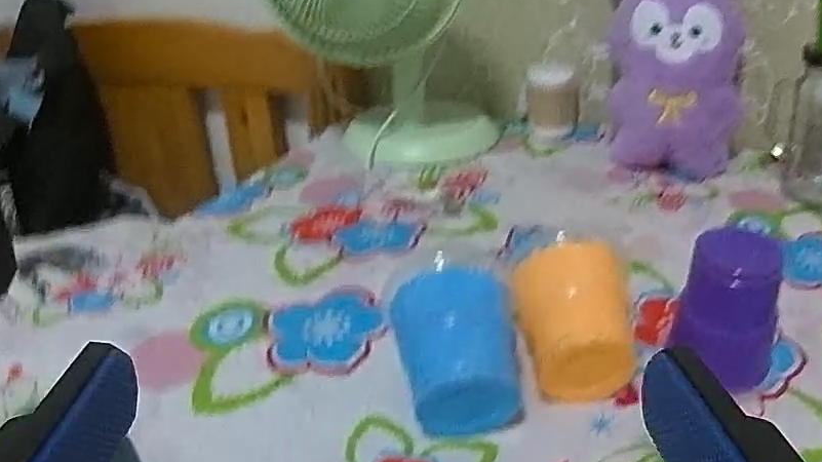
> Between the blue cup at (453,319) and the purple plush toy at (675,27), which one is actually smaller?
blue cup
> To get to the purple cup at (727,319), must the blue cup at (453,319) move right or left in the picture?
right
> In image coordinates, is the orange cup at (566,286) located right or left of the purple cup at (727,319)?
left
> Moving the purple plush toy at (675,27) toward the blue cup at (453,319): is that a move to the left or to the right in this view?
left
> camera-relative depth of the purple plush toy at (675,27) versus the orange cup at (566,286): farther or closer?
farther
